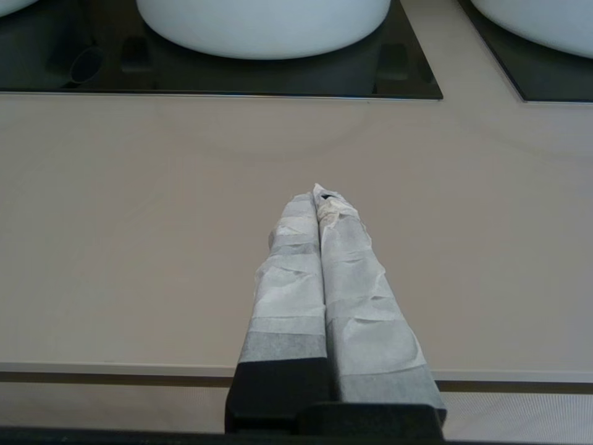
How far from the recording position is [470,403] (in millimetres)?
242

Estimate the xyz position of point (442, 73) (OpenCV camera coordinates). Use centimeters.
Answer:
(15.7, -16.0, 43.3)

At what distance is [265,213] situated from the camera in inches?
12.17

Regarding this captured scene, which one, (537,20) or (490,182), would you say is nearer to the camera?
(490,182)

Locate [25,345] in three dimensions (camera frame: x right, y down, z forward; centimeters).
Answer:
(-16.9, 7.7, 24.1)

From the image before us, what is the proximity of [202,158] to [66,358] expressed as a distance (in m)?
0.19

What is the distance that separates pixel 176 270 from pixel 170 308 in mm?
29

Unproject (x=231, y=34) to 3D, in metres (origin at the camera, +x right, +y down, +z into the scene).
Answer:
(-0.067, -0.194, 0.410)

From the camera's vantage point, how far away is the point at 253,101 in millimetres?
396

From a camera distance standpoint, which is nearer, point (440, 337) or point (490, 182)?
point (440, 337)

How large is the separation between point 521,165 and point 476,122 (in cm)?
6.2

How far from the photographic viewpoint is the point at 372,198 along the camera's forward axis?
1.056 feet

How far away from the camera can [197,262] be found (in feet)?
0.92

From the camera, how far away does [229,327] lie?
25.1 centimetres

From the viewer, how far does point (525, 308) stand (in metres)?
0.27

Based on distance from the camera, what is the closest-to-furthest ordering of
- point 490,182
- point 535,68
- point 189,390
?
1. point 189,390
2. point 490,182
3. point 535,68

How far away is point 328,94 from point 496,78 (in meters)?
0.18

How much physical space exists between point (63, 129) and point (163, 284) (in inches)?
8.14

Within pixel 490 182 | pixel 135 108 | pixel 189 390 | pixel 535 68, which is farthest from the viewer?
pixel 535 68

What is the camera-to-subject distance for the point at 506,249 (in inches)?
11.56

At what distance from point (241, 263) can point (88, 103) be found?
9.85 inches

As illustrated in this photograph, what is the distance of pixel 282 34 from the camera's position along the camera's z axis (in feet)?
1.34

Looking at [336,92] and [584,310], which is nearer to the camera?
[584,310]
